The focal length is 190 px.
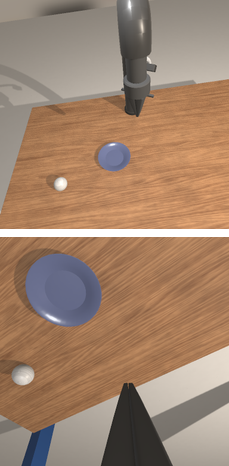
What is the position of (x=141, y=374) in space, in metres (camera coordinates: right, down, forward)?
(0.081, 0.069, 0.580)

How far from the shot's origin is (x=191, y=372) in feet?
4.932

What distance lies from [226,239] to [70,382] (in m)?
0.514

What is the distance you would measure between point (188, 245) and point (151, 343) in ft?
0.762

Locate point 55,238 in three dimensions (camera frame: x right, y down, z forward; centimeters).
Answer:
(-10.8, -20.8, 35.5)

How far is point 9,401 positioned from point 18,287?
40.9 centimetres

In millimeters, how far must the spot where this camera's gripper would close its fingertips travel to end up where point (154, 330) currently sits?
355

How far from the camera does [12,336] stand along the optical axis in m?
0.484

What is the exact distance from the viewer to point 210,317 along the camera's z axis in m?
0.468

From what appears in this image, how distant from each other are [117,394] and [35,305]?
0.371 m

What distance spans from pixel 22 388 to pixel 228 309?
60.9 centimetres

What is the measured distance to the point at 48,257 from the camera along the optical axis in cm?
35.6

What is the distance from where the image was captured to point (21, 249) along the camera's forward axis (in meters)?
0.364

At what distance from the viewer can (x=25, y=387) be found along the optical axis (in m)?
0.599

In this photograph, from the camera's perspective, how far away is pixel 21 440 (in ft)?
6.748

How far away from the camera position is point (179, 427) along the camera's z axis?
6.504 feet

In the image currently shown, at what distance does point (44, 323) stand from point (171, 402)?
1.532 metres

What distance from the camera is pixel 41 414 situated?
2.263 feet

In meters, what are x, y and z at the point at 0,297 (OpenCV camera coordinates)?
(-0.249, -0.118, 0.421)
